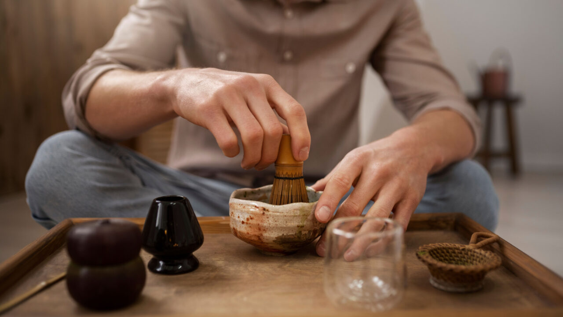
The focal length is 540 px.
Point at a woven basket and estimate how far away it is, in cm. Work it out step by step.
Pixel: (459, 263)
Edge pixels: (428, 267), (500, 257)
Size in the image = sqrt((500 - 428)**2 + (267 - 257)**2) = 73 px
Actual size ~ 7.7 cm
Distance from the camera = focal length * actual size / size in the image = 540 * 7.7 / 73 = 57.0 cm
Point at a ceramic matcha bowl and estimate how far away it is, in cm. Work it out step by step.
Pixel: (273, 221)
Edge pixels: (229, 212), (323, 230)
Size in the image = sqrt((323 - 229)**2 + (230 - 212)**2) = 96 px
Actual size ~ 11.1 cm
Distance from the camera = focal length * actual size / size in the image = 540 * 11.1 / 96 = 62.4 cm
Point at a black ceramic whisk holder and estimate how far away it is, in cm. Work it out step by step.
Pixel: (172, 236)
Edge pixels: (170, 196), (173, 273)
Size in the image = sqrt((173 - 170)**2 + (273 - 196)**2) = 77 px
Actual size ~ 8.6 cm
Distance from the camera = focal length * actual size / size in the image = 540 * 8.6 / 77 = 60.3 cm
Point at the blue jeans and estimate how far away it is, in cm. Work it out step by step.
Pixel: (140, 181)
Edge pixels: (25, 181), (495, 194)
Size in the image = sqrt((495 - 25)**2 + (194 - 181)**2) = 470 px
Actual size ~ 76.5 cm
Distance from the camera = focal length * actual size / size in the image = 540 * 76.5 / 470 = 87.9 cm
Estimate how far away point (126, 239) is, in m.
0.505
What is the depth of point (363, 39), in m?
1.118
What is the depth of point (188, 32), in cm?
111.6
